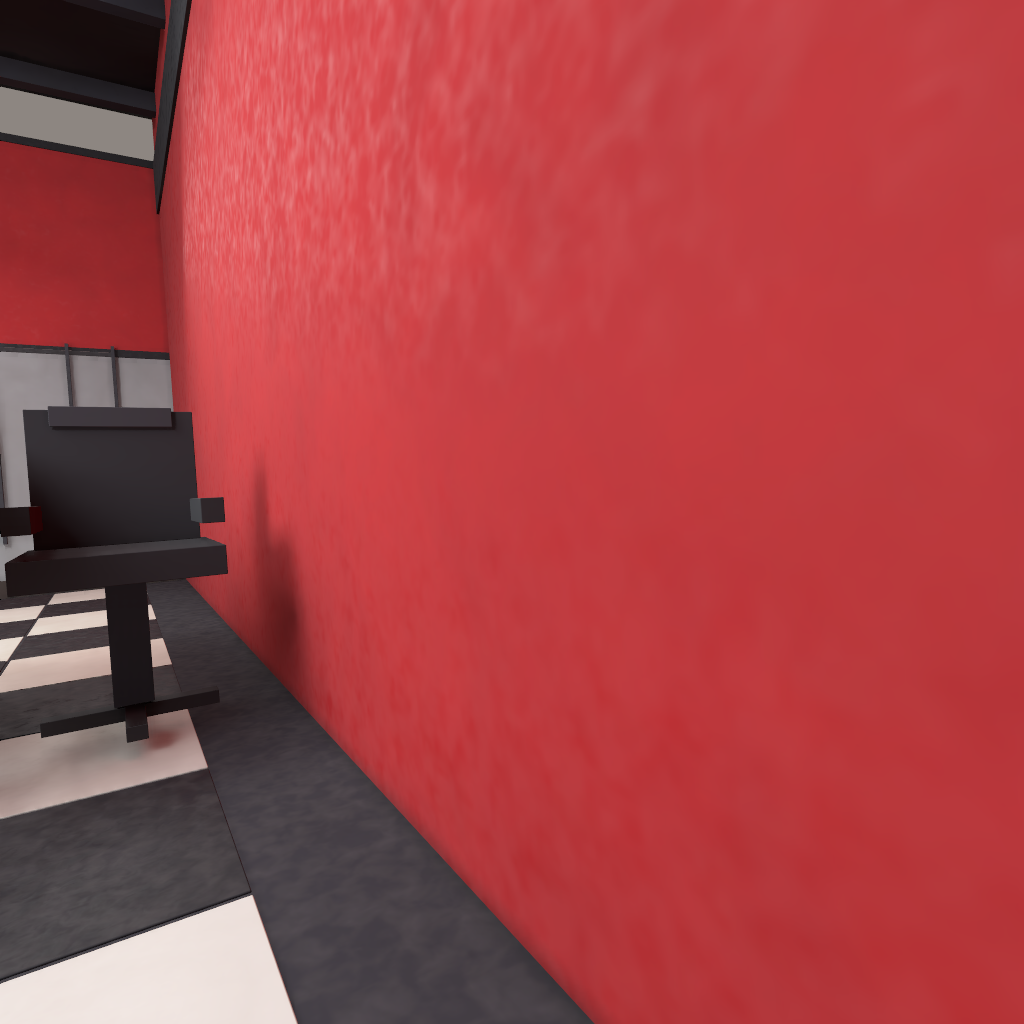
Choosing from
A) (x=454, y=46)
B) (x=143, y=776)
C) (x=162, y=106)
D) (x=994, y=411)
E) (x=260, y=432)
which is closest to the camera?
(x=994, y=411)

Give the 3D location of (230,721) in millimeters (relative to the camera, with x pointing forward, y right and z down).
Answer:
(1932, -841, 626)

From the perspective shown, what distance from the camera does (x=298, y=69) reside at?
1614mm

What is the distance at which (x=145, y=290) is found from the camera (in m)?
5.25

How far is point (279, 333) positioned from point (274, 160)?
0.49 metres

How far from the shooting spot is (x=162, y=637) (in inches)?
123.74

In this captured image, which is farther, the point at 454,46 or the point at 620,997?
the point at 454,46

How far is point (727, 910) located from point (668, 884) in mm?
77

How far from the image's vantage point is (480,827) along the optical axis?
1.03 m

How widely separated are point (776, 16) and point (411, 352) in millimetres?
748

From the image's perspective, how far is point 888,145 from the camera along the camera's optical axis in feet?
1.43

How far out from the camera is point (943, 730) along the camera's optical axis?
431 millimetres

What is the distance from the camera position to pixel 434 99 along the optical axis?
1.00 m

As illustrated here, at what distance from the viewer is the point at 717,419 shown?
574mm

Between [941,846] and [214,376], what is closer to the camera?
[941,846]

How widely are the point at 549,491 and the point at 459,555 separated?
0.905ft

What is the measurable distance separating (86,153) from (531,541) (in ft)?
19.80

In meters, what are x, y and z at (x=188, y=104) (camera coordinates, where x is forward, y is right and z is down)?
(3.369, -1.685, -2.122)

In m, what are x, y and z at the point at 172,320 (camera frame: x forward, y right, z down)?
(4.915, -2.579, -1.455)

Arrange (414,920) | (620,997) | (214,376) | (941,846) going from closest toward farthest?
(941,846) < (620,997) < (414,920) < (214,376)

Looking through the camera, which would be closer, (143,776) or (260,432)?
(143,776)

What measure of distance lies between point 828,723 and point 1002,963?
16.6 cm

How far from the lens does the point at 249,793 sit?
4.787 feet
